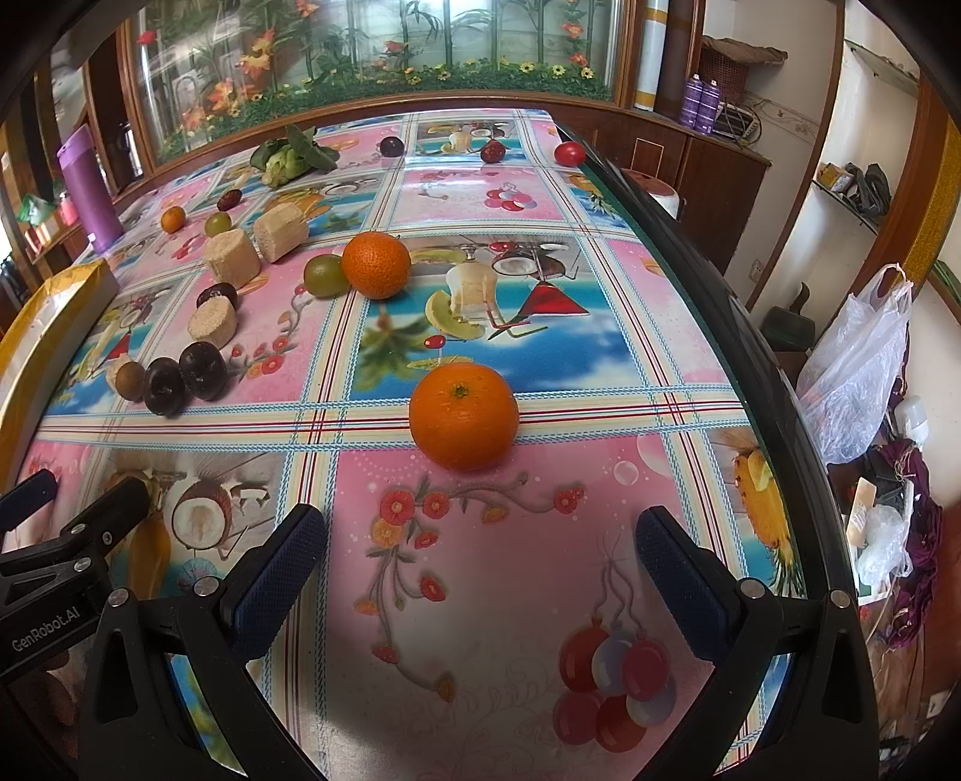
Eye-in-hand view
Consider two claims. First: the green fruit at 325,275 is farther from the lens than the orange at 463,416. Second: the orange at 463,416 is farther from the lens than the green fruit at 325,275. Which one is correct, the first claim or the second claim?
the first claim
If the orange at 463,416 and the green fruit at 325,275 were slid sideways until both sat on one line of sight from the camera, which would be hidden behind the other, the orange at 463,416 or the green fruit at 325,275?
the green fruit
